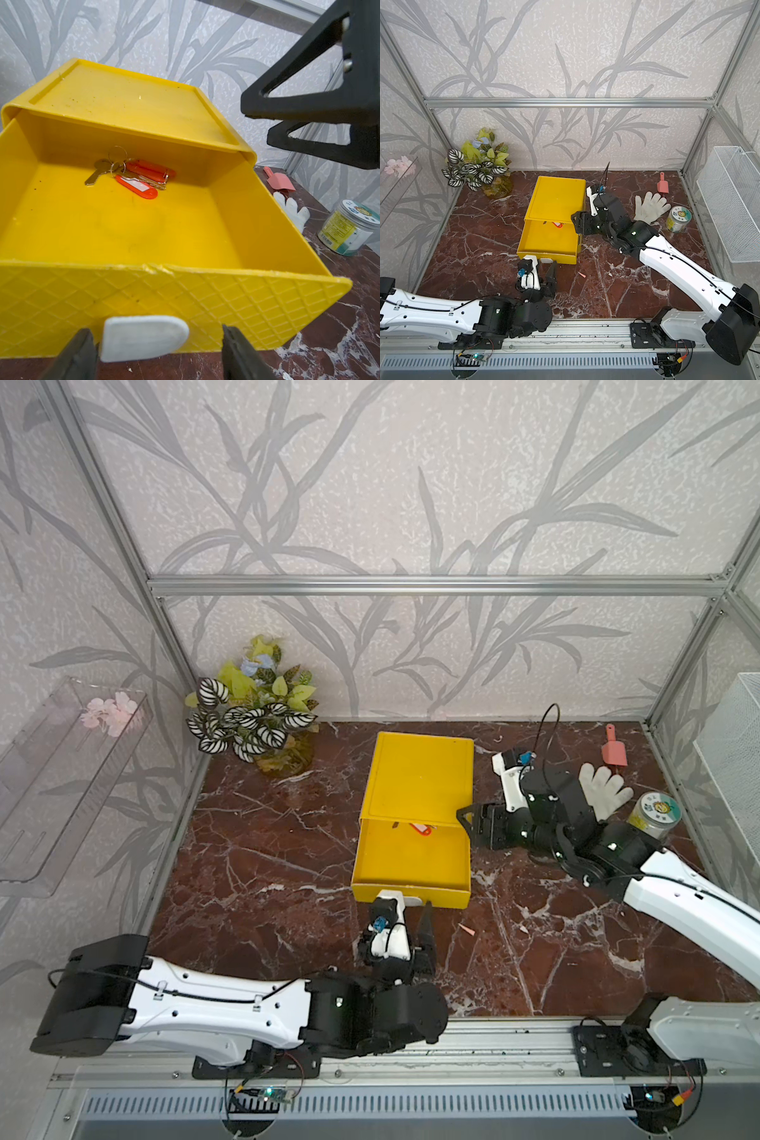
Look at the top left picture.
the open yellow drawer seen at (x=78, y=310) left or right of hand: left
